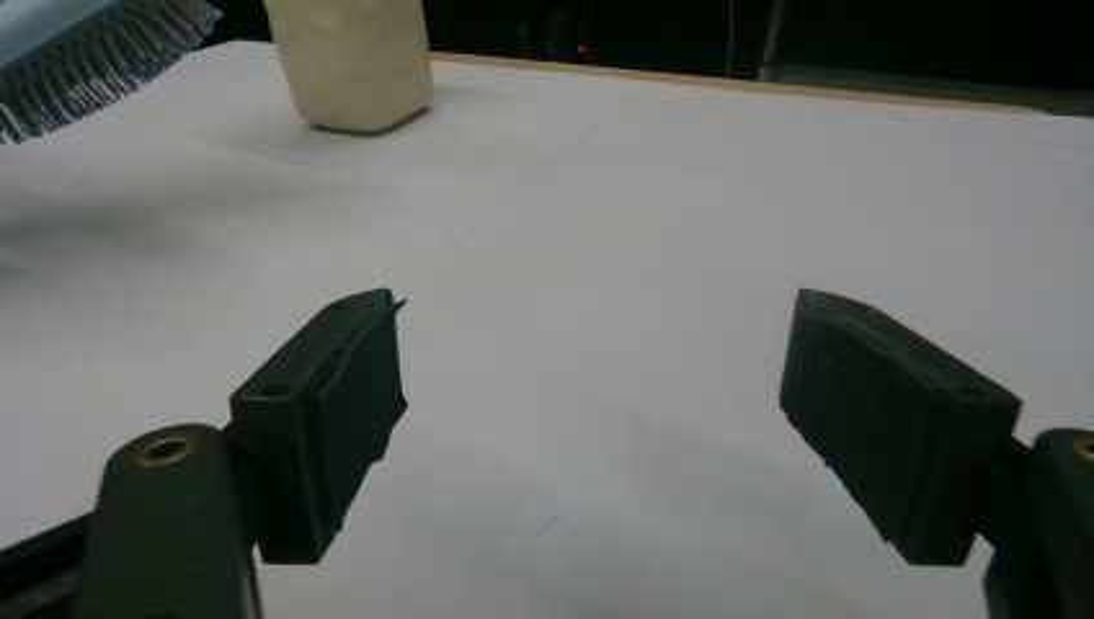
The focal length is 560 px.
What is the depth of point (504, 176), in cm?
31.9
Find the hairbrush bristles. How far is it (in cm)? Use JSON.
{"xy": [91, 52], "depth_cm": 22.1}
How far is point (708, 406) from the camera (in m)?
0.17
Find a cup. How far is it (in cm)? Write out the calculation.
Pixel: (352, 58)
Endpoints: (285, 67), (429, 67)
Size in the image = 429 - 285 = 144 px
Actual size: about 9.4 cm
Depth = focal length * actual size / size in the image = 560 * 9.4 / 144 = 36.6 cm
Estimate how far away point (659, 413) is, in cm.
17.3
